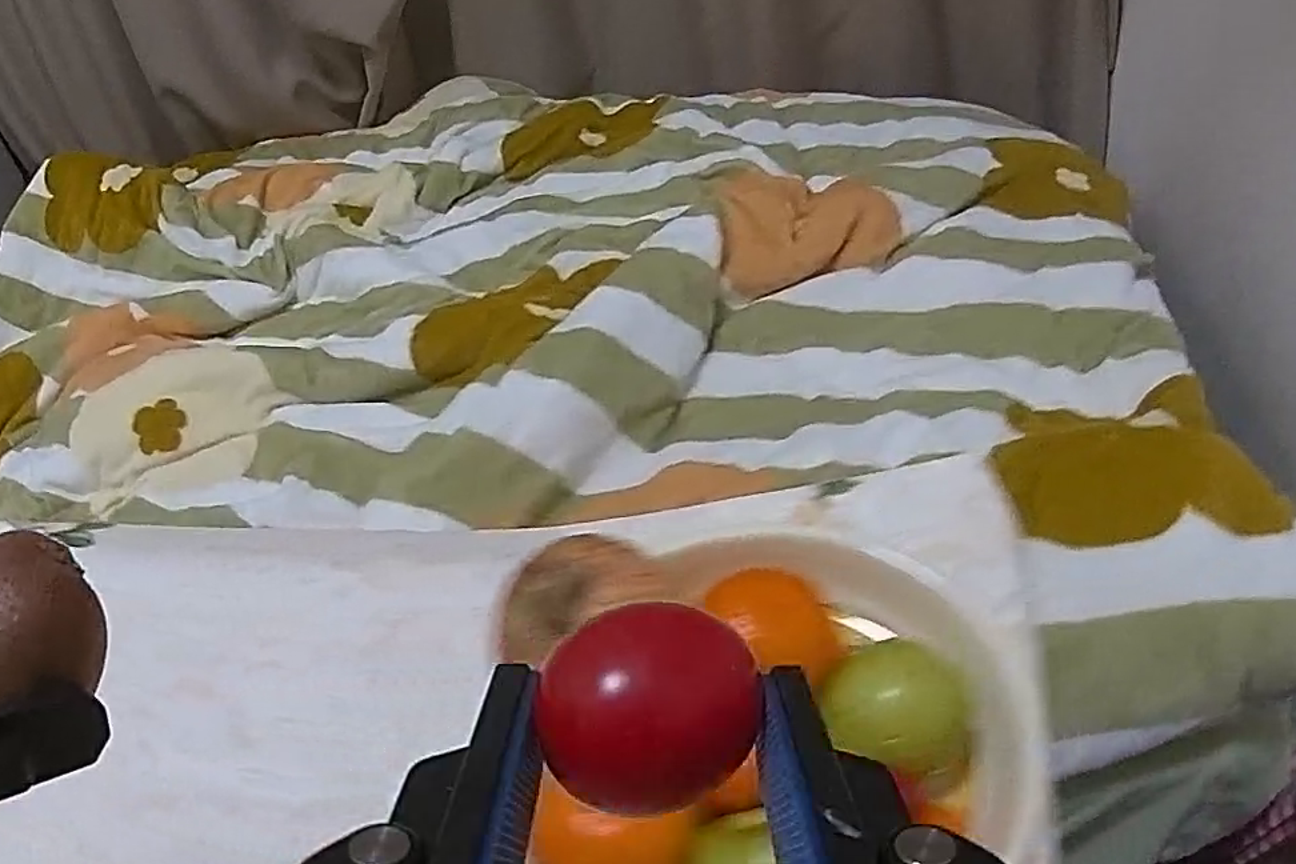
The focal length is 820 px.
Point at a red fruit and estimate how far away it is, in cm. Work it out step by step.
Location: (652, 692)
Endpoints: (535, 708), (760, 708)
Apparent size = 760 - 535 = 225 px
True size ~ 3.1 cm
Distance from the camera = focal length * true size / apparent size = 820 * 3.1 / 225 = 11.3 cm
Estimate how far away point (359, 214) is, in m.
1.02
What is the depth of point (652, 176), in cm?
99.2
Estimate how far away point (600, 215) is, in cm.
93.4
